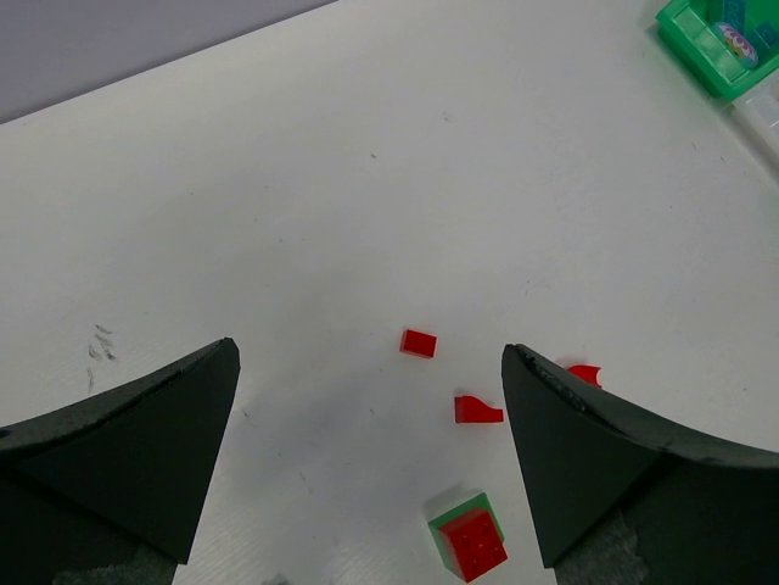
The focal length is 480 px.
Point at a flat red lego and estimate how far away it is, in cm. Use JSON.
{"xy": [419, 341], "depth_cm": 35.4}
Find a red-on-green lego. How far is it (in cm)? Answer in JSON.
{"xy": [469, 536], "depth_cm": 29.7}
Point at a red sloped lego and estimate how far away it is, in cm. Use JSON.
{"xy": [477, 408], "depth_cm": 34.8}
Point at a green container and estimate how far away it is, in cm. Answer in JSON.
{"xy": [705, 48], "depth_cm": 48.7}
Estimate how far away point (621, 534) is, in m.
0.075
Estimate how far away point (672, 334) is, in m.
0.425
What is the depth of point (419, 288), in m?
0.375
